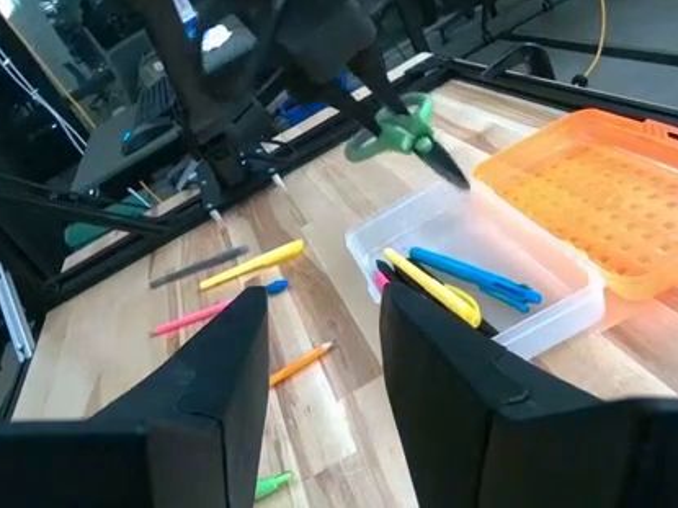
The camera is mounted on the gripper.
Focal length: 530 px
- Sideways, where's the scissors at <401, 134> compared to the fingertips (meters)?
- 0.082m right, more or less.
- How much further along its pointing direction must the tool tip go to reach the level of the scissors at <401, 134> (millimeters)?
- Approximately 284mm.
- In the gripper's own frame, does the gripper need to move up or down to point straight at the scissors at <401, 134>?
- It's down in the gripper's frame.
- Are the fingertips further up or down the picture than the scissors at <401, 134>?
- The fingertips are further down in the picture.
